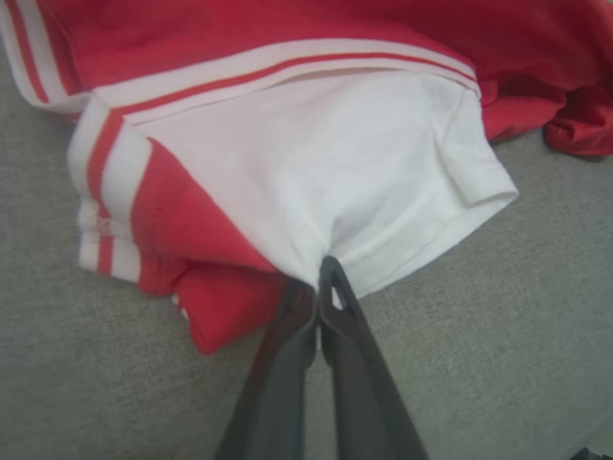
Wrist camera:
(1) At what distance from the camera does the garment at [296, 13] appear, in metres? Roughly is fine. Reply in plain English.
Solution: The garment at [296, 13] sits about 0.14m away.
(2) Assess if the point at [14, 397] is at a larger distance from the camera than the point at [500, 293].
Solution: nope
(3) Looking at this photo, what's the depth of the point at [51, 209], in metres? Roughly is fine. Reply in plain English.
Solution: Maybe 0.12m.
